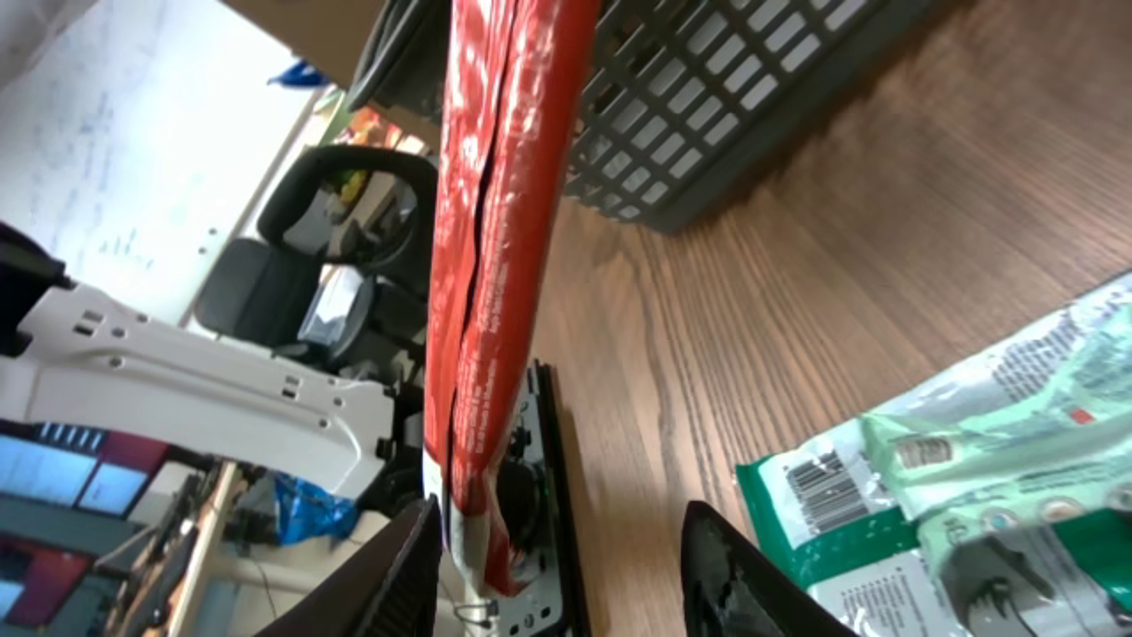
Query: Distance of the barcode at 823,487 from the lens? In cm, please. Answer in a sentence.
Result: The range from the camera to the barcode at 823,487 is 30 cm.
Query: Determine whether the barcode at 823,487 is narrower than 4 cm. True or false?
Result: True
